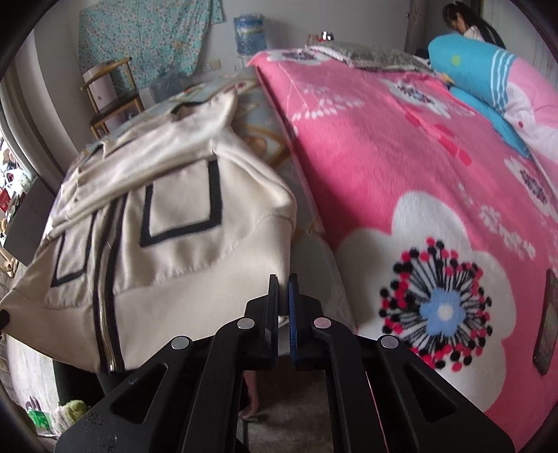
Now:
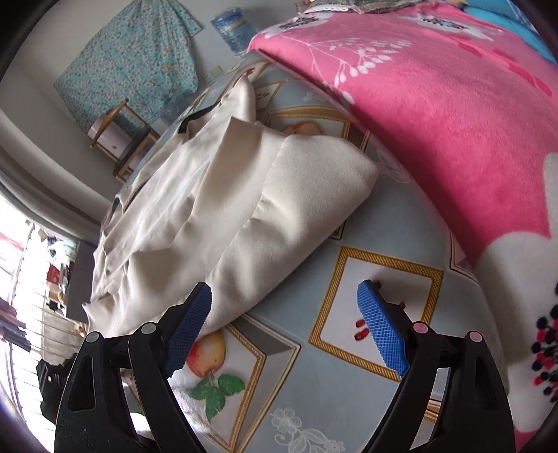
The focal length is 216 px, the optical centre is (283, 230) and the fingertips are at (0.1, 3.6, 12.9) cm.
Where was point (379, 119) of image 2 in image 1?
[306, 148]
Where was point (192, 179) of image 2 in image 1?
[172, 152]
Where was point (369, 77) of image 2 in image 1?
[314, 121]
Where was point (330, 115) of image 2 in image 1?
[276, 138]
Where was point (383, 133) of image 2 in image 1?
[305, 158]
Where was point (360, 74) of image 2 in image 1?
[310, 118]
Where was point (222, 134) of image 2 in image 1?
[204, 127]
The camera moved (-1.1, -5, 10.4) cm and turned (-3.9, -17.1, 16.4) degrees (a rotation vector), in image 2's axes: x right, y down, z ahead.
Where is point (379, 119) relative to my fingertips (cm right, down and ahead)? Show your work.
Match in image 1: (306, 148)
Lens distortion: too large to triangulate
Estimated depth ≈ 17.3 cm
Right of the camera ≈ 9.2 cm
Down from the camera ≈ -10.7 cm
Offset = (right, down, depth) − fingertips = (9.2, -10.7, 17.3) − (0.1, 3.6, 12.9) = (9.1, -14.3, 4.4) cm
Between the fingers? no
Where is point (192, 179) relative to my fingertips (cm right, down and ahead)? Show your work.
Match in image 1: (172, 152)
Lens distortion: too large to triangulate
Estimated depth ≈ 22.8 cm
Right of the camera ≈ -10.5 cm
Down from the camera ≈ -5.8 cm
Offset = (right, down, depth) − fingertips = (-10.5, -5.8, 22.8) − (0.1, 3.6, 12.9) = (-10.6, -9.4, 9.9) cm
Between the fingers? no
